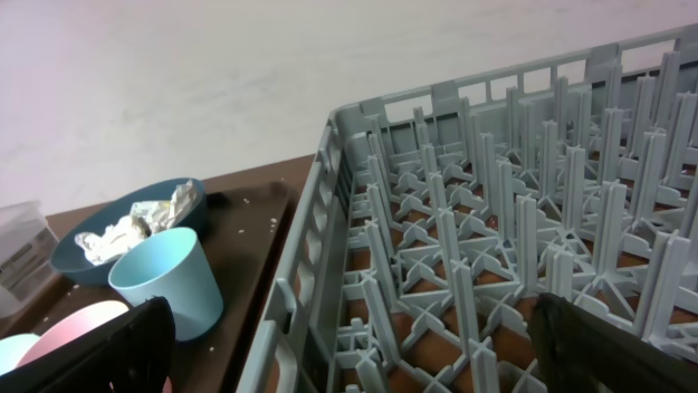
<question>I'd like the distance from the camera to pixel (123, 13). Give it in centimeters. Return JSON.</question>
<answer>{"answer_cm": 52.1}</answer>
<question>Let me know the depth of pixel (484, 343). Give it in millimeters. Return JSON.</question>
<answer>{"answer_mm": 241}</answer>
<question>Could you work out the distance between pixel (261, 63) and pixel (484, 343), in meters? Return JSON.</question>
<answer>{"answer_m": 0.486}</answer>
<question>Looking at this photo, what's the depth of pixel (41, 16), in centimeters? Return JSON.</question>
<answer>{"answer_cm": 52.8}</answer>
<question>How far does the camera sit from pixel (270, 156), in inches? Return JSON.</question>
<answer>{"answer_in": 24.8}</answer>
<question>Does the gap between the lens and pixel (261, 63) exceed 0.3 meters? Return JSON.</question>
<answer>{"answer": true}</answer>
